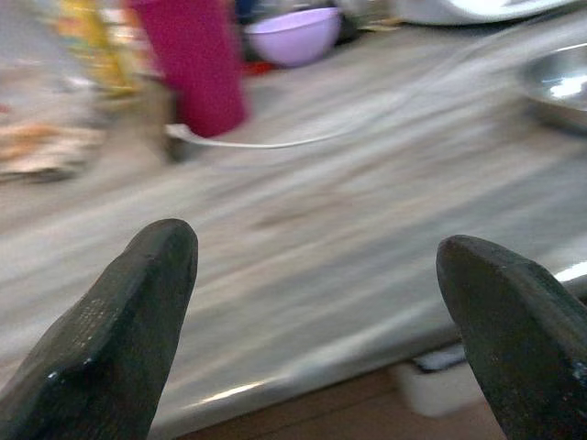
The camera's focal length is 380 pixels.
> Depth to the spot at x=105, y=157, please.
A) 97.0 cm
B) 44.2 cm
B
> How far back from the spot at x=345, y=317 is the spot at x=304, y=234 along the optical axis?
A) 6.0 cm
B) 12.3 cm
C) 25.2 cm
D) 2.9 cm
A
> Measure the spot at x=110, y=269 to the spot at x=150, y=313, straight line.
1.2 cm
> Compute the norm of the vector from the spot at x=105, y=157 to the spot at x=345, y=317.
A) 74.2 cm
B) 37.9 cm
B
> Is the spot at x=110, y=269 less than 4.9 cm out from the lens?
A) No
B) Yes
A
